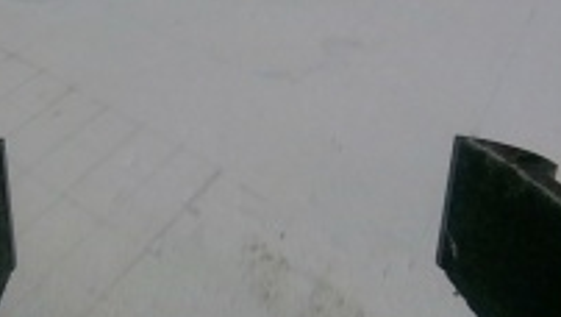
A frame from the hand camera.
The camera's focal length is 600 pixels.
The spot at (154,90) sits 10.3 inches from the camera.
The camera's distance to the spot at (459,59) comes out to 12.4 inches.
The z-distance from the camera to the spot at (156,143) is 9.5 inches.
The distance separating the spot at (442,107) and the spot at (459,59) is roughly 1.6 inches.
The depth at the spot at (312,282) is 8.2 inches.
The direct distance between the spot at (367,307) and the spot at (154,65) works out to 5.6 inches.
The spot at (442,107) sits 11.3 inches from the camera.
